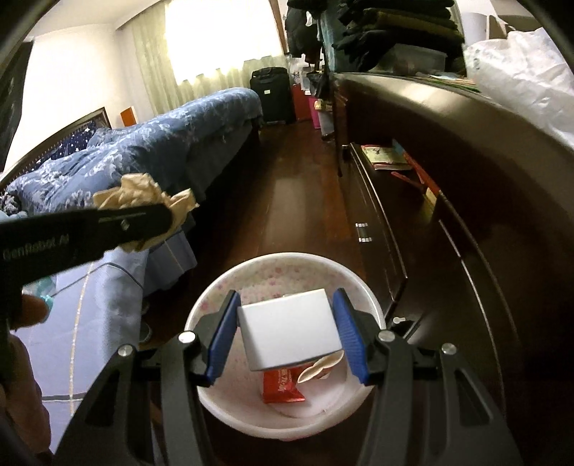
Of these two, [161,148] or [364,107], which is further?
[161,148]

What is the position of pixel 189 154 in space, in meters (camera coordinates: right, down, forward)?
(-0.411, -0.352, 0.810)

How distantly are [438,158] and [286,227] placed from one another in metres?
0.869

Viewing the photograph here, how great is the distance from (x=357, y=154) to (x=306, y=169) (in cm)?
80.8

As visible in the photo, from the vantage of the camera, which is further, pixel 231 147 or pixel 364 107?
pixel 231 147

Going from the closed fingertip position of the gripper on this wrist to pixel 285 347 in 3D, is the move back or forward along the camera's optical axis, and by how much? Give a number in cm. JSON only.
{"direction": "back", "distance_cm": 2.8}

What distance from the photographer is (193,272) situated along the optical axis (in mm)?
881

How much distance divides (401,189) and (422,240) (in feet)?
0.606

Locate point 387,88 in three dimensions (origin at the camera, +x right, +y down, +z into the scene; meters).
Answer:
(0.149, -0.225, 0.248)

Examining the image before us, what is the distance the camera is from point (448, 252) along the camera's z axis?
170 mm

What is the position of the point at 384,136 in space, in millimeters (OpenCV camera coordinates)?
(344, -364, 674)

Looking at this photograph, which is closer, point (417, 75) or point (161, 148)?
point (417, 75)

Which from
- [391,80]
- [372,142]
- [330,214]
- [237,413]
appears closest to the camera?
[237,413]

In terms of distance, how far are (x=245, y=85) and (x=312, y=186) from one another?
211.5cm

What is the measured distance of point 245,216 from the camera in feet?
3.710

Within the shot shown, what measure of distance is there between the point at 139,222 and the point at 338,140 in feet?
3.608

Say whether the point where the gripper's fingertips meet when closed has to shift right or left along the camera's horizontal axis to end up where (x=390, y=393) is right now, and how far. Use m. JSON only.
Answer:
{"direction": "right", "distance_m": 0.028}

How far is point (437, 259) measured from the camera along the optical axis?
19.2 cm

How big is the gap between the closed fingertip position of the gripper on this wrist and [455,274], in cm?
15.3

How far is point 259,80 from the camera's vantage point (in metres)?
2.036

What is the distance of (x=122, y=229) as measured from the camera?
8.6cm

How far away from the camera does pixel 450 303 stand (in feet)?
0.531

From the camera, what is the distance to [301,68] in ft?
5.550

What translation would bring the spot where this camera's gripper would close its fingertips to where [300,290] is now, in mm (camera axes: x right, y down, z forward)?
(18, 42, 197)

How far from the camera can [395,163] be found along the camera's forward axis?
0.563 metres

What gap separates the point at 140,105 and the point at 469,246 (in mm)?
3876

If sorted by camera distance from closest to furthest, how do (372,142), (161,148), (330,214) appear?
(161,148) → (372,142) → (330,214)
